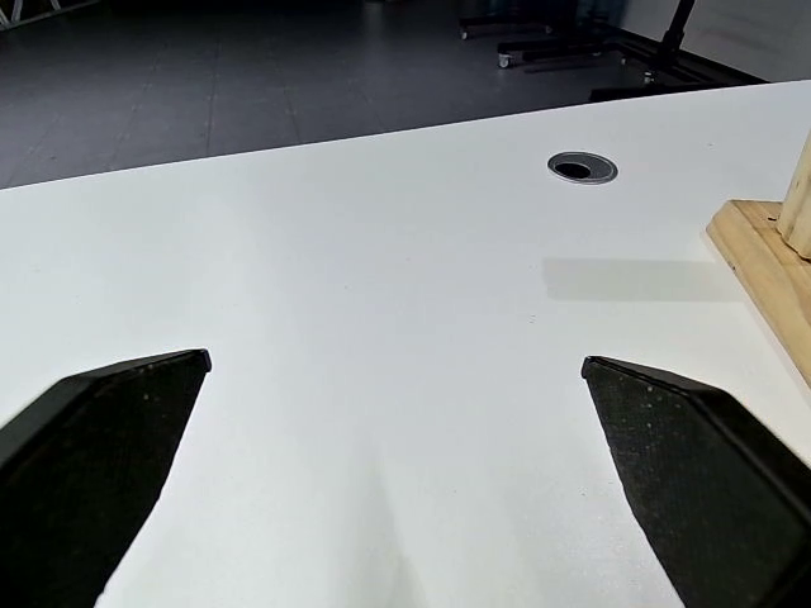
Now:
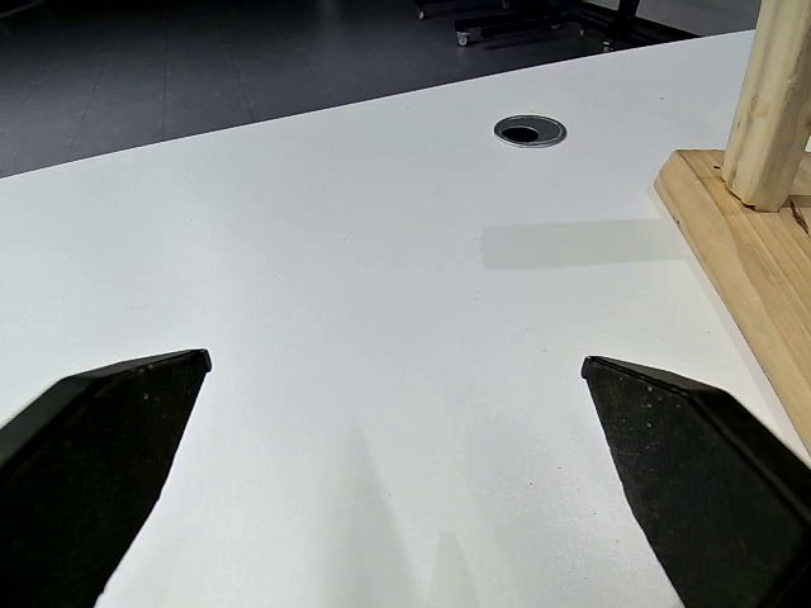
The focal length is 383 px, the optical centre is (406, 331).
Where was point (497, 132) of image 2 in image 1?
[550, 166]
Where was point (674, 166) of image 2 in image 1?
[728, 214]
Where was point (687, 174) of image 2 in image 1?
[743, 223]
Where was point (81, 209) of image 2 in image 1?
[163, 212]
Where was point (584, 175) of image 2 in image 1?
[637, 215]
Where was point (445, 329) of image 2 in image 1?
[503, 355]
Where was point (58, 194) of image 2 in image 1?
[141, 195]
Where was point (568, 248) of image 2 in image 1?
[621, 286]
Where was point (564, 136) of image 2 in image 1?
[615, 174]
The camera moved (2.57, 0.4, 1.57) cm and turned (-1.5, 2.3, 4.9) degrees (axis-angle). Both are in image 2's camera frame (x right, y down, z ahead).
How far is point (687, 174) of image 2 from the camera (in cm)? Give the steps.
Match in image 1: (743, 223)
Lens distortion: small
Without the rotation = (743, 223) rotated by (1.5, -2.3, -4.9) degrees = (709, 189)
Shift in x = 709 - 687 = 22 px
Pixels from centre = 709 - 406 = 303 px
Depth = (focal length × move right - pixels from centre × move ahead) / shift = (383 × 2.57 - 303 × 1.57) / 22 = (984.31 - 475.71) / 22 = 508.6 / 22 = 23.1 cm
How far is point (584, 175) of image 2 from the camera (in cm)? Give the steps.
Match in image 1: (637, 215)
Lens distortion: small
Without the rotation = (637, 215) rotated by (1.5, -2.3, -4.9) degrees = (608, 188)
Shift in x = 608 - 584 = 24 px
Pixels from centre = 608 - 406 = 202 px
Depth = (focal length × move right - pixels from centre × move ahead) / shift = (383 × 2.57 - 202 × 1.57) / 24 = (984.31 - 317.14) / 24 = 667.17 / 24 = 27.8 cm
